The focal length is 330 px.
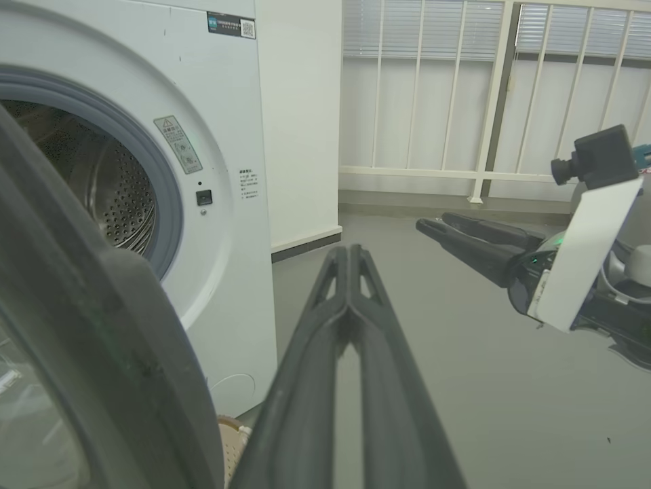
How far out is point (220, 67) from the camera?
1.495 ft

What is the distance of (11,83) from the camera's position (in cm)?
35.5

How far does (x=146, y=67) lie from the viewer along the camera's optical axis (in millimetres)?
416

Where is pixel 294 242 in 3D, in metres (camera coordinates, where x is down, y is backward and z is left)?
(-0.009, -1.376, 0.126)

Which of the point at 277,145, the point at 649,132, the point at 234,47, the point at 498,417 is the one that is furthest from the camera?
the point at 649,132

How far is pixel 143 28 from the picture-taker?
1.295 feet

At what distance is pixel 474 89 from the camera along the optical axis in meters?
1.633

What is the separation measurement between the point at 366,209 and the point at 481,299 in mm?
991

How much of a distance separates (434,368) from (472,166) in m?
1.363

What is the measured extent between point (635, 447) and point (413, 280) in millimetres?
738

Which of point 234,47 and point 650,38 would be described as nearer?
point 234,47

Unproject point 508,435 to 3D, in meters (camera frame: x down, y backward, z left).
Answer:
(0.392, -0.655, -0.372)

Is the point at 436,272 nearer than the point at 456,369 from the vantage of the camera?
No

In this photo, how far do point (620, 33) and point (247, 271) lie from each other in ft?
6.407

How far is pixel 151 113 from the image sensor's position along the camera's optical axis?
444 mm

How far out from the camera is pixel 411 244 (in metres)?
1.511

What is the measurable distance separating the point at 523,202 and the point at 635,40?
0.898 m

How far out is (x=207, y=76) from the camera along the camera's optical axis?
1.479ft

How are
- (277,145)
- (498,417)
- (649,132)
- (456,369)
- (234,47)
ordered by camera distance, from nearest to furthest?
1. (234,47)
2. (498,417)
3. (456,369)
4. (277,145)
5. (649,132)

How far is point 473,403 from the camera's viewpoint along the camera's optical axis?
731 millimetres

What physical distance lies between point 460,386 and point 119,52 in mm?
880

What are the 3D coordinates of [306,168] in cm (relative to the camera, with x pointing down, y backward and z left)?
(-29.9, -131.6, 7.7)
